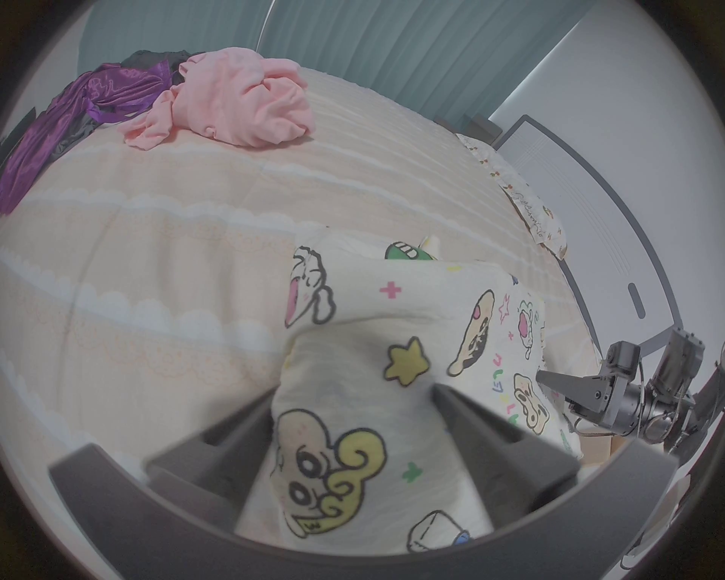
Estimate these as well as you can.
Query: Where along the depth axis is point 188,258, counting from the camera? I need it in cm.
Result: 9.2
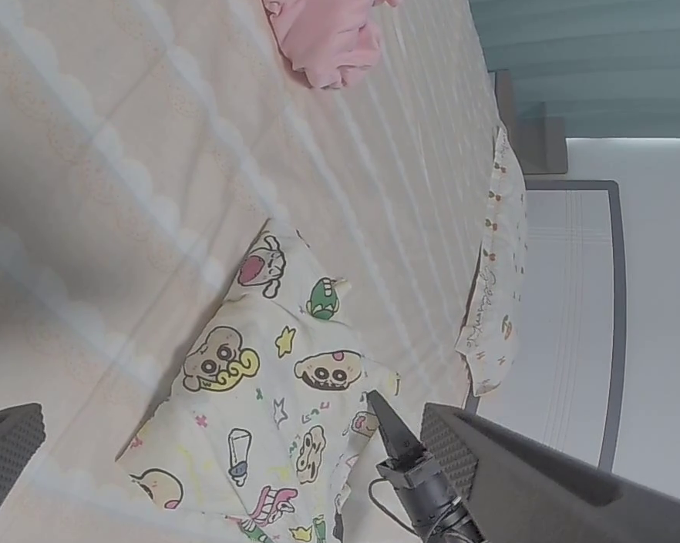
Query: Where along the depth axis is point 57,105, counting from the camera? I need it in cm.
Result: 15.1
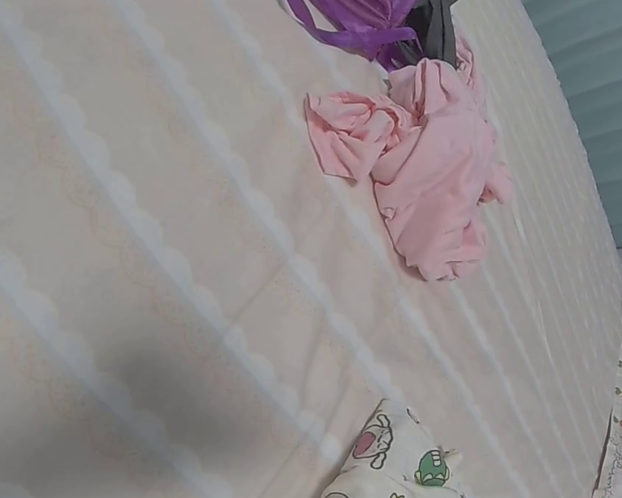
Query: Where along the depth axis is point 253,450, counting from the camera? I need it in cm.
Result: 23.5
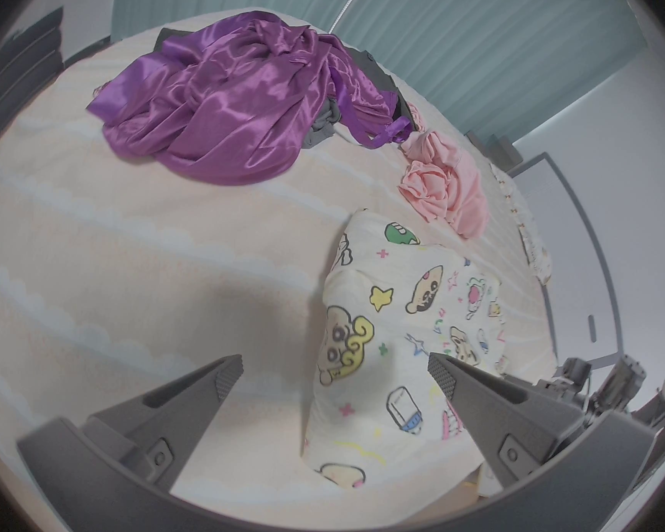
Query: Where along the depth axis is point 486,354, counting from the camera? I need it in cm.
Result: 19.3
